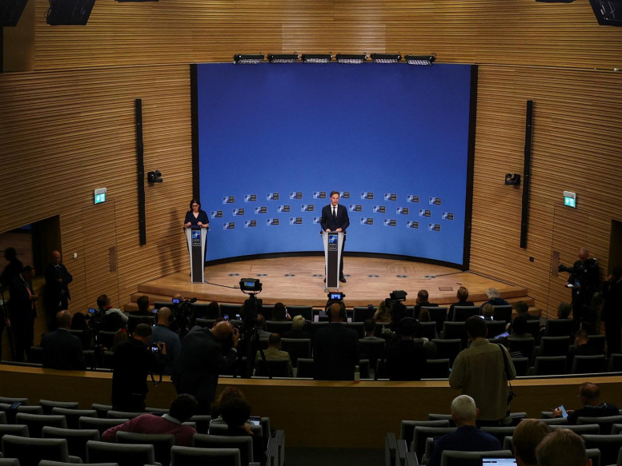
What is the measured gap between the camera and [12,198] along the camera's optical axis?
11791 mm

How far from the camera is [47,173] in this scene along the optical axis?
1256 cm

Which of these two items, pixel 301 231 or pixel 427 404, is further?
pixel 301 231

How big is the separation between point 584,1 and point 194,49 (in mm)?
6880

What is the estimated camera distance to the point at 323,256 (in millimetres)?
17200

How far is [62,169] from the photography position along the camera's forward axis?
12902 millimetres

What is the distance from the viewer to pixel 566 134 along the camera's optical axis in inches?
530

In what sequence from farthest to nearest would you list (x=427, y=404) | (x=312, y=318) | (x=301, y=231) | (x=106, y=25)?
(x=301, y=231), (x=106, y=25), (x=312, y=318), (x=427, y=404)

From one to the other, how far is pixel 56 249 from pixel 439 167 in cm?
727

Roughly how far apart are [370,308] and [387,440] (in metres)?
3.98

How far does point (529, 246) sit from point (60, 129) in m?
8.10

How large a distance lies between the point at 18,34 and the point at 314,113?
20.3ft

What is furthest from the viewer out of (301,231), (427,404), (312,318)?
(301,231)

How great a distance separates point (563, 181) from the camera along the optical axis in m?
13.6

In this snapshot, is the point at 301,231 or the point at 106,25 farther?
the point at 301,231

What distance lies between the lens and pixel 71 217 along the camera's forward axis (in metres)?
13.2

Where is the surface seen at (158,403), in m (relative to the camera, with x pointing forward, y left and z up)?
(8.12, 1.50, -1.68)

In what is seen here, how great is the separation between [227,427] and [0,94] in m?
7.62

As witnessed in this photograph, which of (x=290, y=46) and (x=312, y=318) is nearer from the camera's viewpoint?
(x=312, y=318)

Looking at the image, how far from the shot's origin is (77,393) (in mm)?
8267

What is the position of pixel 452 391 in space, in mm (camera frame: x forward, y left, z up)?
(7621, -1324, -1481)

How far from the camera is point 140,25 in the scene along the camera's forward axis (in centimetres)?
1450

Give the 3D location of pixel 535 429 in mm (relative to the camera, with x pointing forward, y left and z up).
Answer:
(3852, -1066, -933)
